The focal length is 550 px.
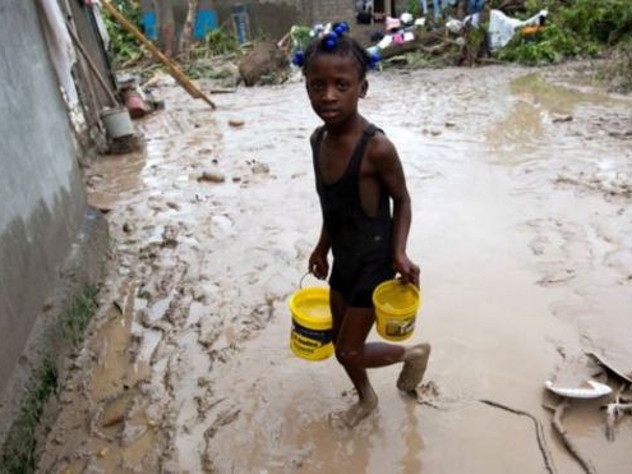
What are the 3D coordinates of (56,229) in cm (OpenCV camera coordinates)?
(-149, -4, 330)

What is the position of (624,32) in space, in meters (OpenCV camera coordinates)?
(6.64, -4.40, 11.46)

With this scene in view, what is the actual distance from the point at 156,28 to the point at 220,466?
17.1 meters

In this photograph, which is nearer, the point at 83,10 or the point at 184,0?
the point at 83,10

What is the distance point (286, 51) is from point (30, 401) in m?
12.8

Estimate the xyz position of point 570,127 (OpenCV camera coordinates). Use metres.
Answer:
(3.02, -1.31, 6.38)

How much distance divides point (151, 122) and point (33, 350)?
262 inches

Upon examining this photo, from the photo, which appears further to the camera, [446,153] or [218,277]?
[446,153]

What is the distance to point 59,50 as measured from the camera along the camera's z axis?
500cm

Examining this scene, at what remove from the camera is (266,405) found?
2463mm

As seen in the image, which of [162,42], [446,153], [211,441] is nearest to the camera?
[211,441]

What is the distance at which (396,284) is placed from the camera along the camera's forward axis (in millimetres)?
2011

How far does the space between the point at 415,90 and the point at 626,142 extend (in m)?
4.74

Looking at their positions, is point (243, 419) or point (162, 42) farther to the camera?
point (162, 42)

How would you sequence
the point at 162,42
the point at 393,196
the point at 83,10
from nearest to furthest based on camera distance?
the point at 393,196 → the point at 83,10 → the point at 162,42

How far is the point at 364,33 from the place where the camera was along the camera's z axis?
15.0m

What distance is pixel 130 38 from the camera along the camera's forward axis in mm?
16220

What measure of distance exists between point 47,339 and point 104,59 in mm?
6510

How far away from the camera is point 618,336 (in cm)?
264

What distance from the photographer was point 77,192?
3977mm

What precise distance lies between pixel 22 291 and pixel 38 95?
65.1 inches

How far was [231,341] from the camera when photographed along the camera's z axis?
117 inches

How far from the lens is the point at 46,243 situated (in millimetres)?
3071
